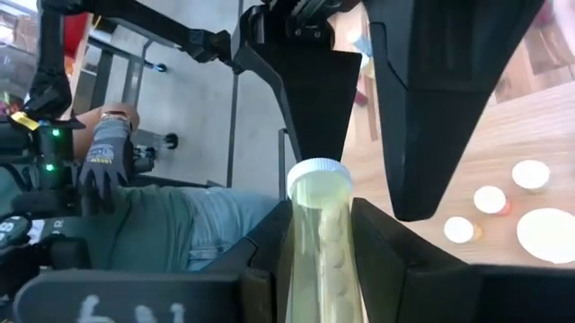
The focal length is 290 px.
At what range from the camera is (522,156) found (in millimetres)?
326

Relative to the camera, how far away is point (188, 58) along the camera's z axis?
3075 millimetres

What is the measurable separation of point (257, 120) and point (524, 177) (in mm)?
1849

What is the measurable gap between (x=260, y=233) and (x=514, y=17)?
0.274 ft

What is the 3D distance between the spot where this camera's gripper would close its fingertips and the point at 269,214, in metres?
0.024

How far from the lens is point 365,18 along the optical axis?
0.582 meters

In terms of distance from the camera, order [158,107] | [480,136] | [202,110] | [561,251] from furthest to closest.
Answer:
[158,107]
[202,110]
[480,136]
[561,251]

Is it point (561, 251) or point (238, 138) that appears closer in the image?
point (561, 251)

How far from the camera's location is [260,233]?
0.252 feet

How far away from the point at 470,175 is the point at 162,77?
3672 mm

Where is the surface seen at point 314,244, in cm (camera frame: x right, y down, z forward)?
(0.9, 2.6, 9.4)

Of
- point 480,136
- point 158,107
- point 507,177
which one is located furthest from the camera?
point 158,107

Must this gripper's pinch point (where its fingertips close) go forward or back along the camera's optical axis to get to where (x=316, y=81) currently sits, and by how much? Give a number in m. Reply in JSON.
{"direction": "forward", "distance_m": 0.032}

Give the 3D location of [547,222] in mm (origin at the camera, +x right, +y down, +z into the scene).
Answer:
(227, 52, 254)

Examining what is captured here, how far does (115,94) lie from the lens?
3064mm

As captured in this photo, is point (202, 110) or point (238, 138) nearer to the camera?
point (238, 138)

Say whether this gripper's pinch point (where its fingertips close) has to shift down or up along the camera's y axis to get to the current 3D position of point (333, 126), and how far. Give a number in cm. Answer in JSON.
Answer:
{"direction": "up", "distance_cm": 3.6}

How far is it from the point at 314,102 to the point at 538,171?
0.848 ft

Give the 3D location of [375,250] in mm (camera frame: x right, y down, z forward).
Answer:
(23, 24, 78)

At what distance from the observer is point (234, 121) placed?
88.16 inches

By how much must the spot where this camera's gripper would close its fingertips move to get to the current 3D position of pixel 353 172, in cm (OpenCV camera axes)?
(9.5, -0.2, 36.5)

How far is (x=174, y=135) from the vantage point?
289.6cm

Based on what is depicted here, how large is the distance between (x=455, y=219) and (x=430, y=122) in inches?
11.09

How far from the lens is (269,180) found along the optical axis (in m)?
1.833

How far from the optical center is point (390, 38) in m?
0.074

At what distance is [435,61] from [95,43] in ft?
12.218
